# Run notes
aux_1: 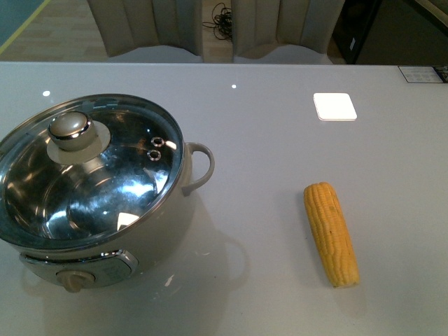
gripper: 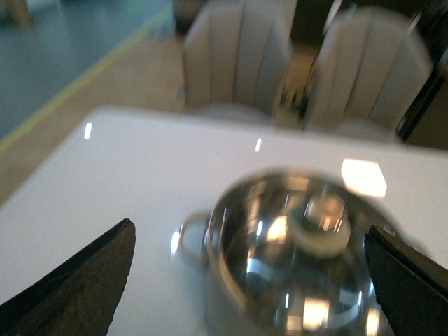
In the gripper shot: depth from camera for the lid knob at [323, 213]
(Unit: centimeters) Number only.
29.1

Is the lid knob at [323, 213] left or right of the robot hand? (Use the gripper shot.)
right

